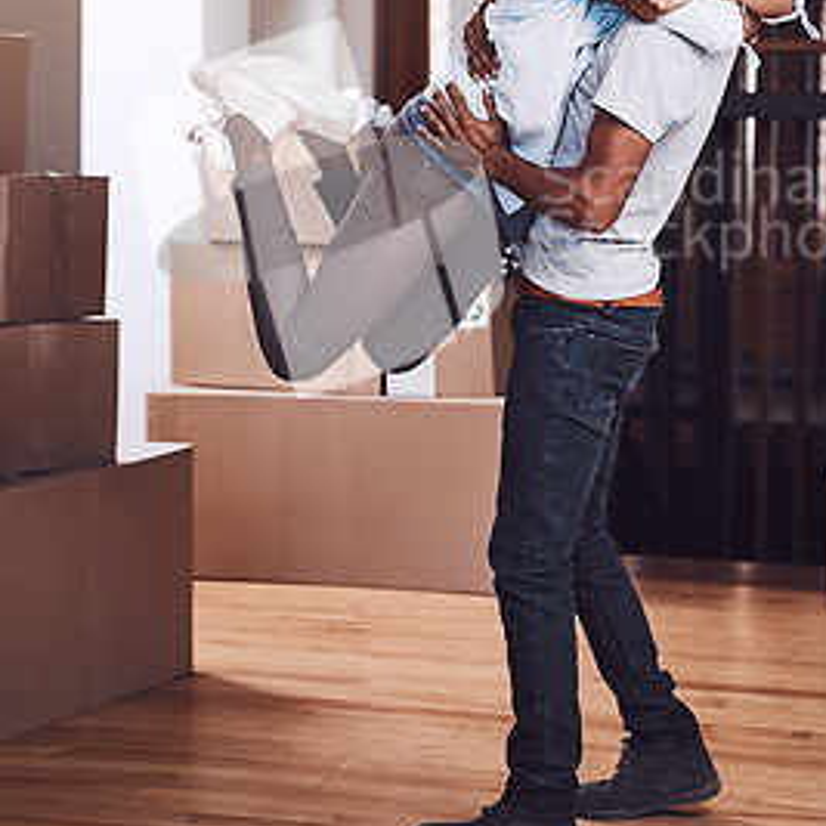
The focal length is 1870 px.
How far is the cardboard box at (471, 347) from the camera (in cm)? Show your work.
Opposite edges: (506, 279), (495, 397)
True span: about 27.1 cm
Span in pixels = sqrt((506 - 495)^2 + (397 - 279)^2) = 119 px
Distance from the camera = focal length * true span / span in pixels = 1870 * 27.1 / 119 = 425.9 cm
